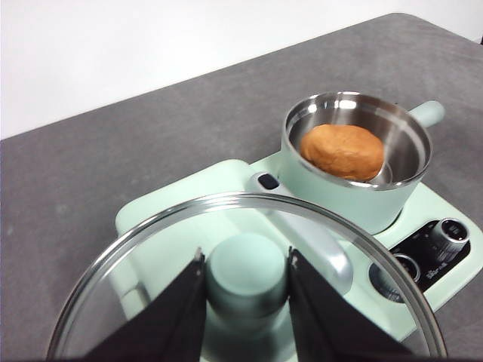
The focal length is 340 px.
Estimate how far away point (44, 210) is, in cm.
47.3
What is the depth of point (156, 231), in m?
0.186
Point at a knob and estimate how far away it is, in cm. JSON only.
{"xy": [450, 234], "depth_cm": 36.7}
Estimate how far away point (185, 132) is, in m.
0.584
